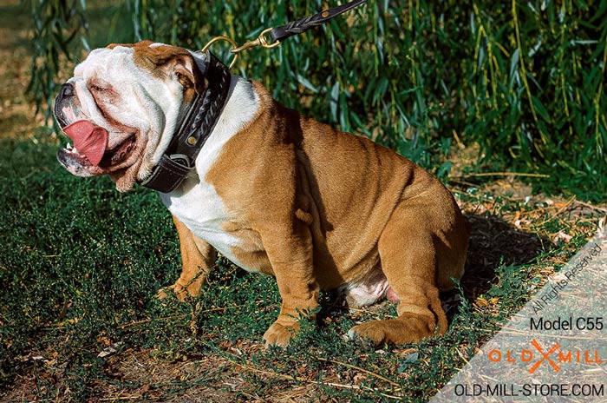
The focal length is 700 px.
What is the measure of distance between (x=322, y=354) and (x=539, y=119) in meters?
3.13

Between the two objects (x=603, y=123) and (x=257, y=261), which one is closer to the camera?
(x=257, y=261)

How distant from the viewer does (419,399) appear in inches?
108

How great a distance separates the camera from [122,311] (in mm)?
3523

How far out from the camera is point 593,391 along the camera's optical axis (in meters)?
2.86

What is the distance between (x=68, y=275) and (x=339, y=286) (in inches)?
57.5

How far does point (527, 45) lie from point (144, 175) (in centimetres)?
340

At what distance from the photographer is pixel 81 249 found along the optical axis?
4023 millimetres

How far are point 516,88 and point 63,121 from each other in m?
3.56

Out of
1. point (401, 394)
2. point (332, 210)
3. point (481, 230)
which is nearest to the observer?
point (401, 394)

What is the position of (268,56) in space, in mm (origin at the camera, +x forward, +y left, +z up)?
(5391, 272, 1126)

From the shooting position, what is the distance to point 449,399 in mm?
2805

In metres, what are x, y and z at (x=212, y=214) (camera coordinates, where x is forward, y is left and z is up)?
(3.08, 0.41, -0.06)

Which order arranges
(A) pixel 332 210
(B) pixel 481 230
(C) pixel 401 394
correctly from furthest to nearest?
1. (B) pixel 481 230
2. (A) pixel 332 210
3. (C) pixel 401 394

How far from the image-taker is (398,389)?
2.85 meters

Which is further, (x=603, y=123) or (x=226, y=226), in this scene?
(x=603, y=123)

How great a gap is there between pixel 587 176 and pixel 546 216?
0.63 meters

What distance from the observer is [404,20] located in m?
5.45

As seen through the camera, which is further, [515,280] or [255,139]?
[515,280]

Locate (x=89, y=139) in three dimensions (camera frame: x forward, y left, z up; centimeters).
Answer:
(293, 90, 26)

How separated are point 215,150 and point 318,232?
655 mm

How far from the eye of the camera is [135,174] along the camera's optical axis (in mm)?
3029

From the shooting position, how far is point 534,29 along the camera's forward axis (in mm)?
5207
